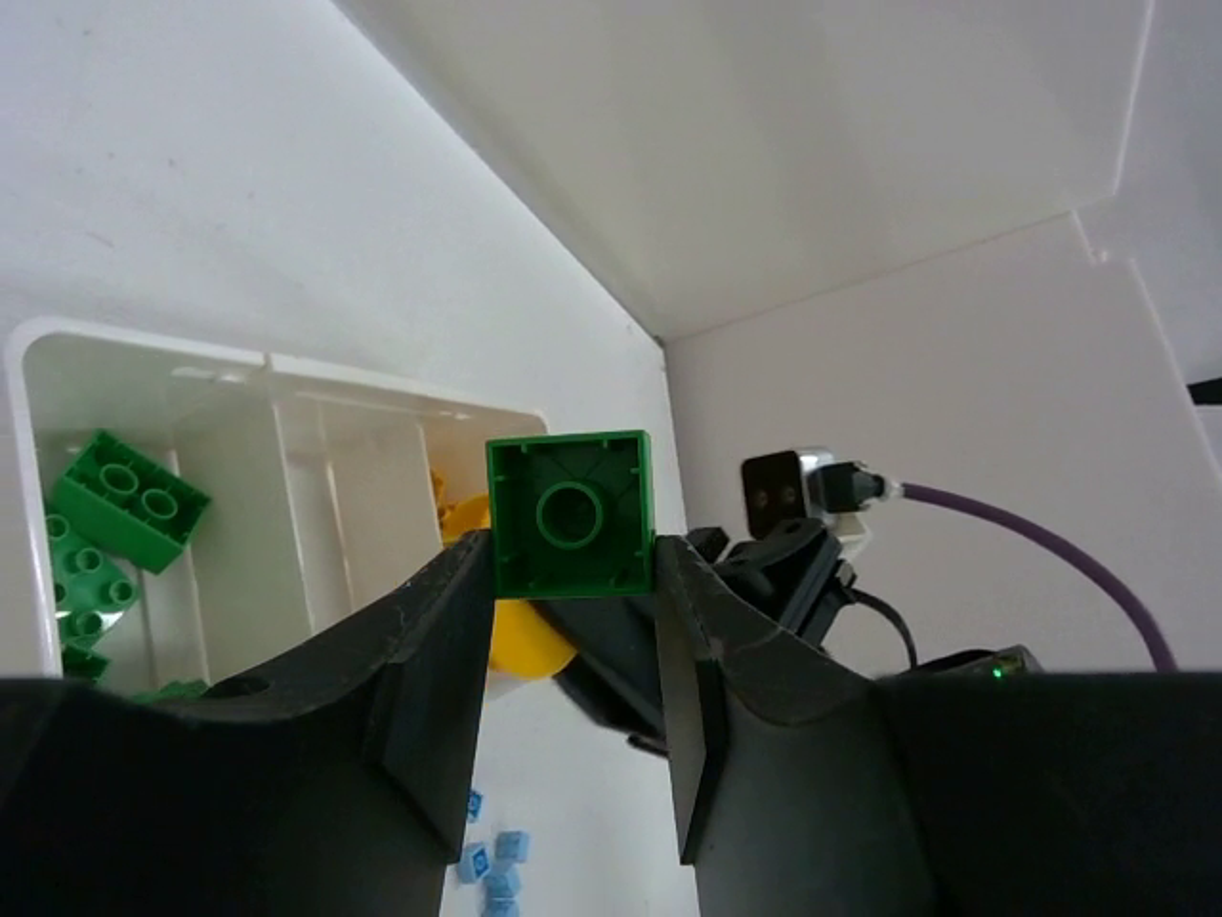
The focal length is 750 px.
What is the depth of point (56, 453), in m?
0.271
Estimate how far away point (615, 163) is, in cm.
70.7
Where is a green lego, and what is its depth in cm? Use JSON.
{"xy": [569, 497], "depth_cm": 14.9}
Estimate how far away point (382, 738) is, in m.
0.073
